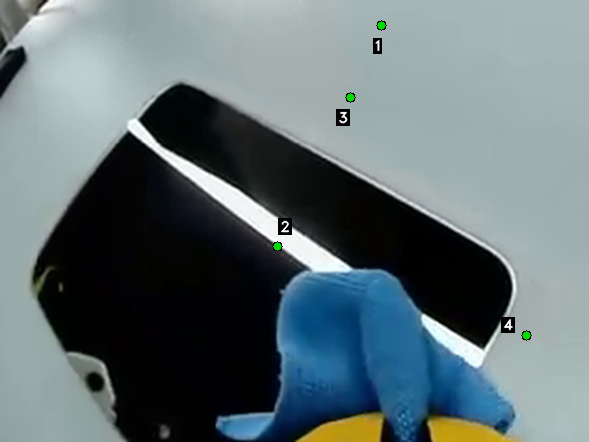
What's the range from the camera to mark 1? The camera is 21.2 cm from mark 1.
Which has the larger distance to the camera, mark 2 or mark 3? Mark 3 is further.
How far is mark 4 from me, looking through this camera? Looks like 12.2 cm.
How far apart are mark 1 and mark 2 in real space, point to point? Roughly 14.8 cm in a straight line.
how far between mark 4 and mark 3 About 14.0 cm, straight-line.
